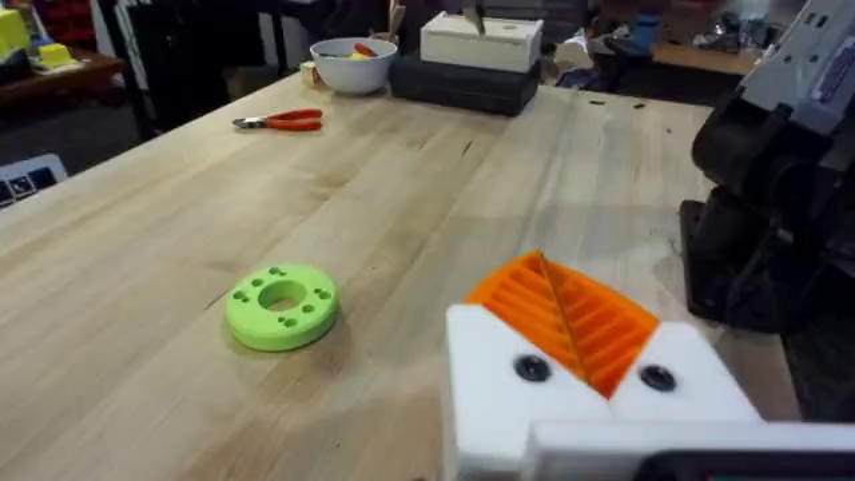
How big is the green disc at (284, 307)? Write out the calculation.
True span ≈ 8.5 cm
Opposite edges: (226, 307), (335, 307)
Apparent span = 335 - 226 = 109 px
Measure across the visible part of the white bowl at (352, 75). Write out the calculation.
True span ≈ 12.2 cm
Opposite edges: (317, 66), (389, 66)
Apparent span = 389 - 317 = 72 px
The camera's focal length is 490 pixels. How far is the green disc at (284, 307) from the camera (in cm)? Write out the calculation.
Distance = focal length * true span / apparent span = 490 * 8.5 / 109 = 38.2 cm
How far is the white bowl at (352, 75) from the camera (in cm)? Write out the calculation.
Distance = focal length * true span / apparent span = 490 * 12.2 / 72 = 83.0 cm
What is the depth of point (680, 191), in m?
0.59
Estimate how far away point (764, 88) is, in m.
0.36
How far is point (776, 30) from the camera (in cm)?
183.2
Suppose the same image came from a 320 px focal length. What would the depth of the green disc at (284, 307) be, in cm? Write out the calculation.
Distance = focal length * true span / apparent span = 320 * 8.5 / 109 = 25.0 cm
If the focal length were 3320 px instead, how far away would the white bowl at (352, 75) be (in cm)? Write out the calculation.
Distance = focal length * true span / apparent span = 3320 * 12.2 / 72 = 562.6 cm
